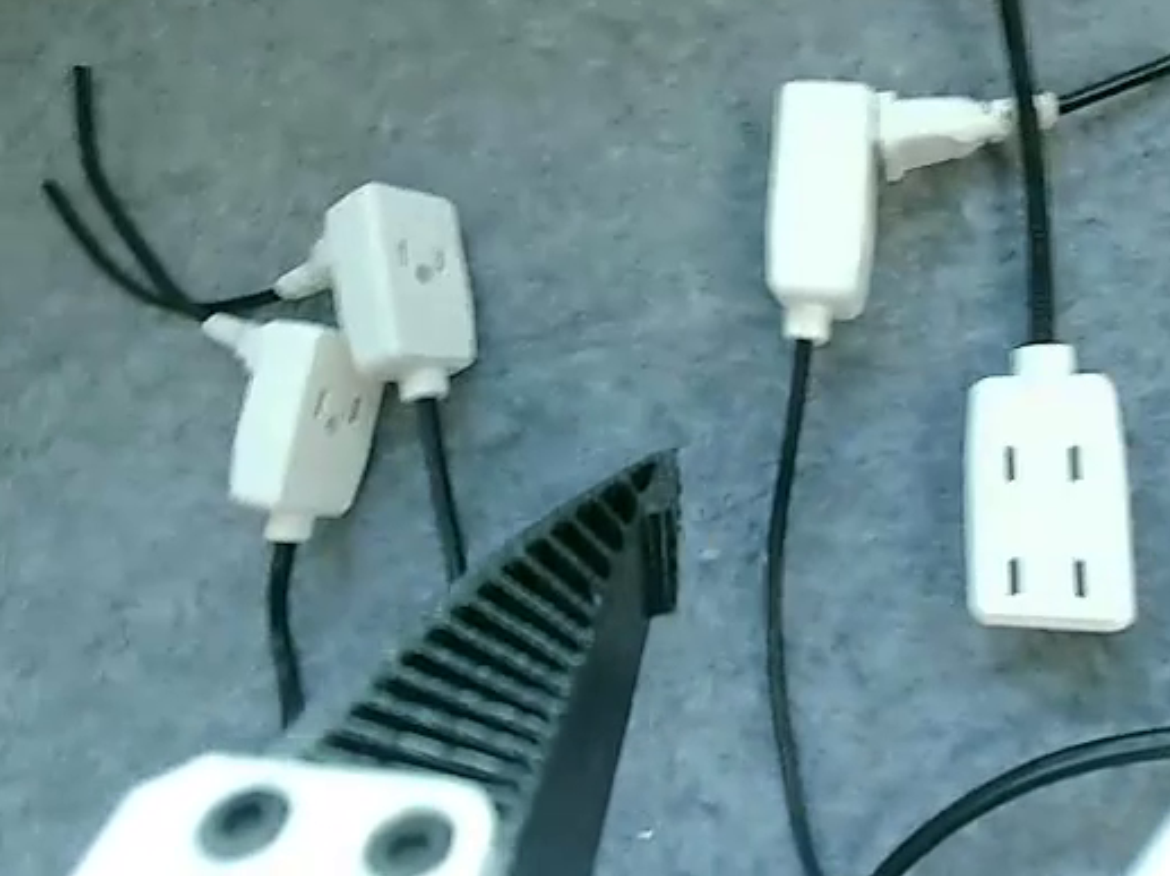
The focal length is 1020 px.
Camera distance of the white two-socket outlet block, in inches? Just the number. 8.4
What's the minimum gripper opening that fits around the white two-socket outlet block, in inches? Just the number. 1.3
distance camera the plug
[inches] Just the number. 10.0
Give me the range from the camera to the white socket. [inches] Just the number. 9.6
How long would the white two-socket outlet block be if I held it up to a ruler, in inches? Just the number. 2.4
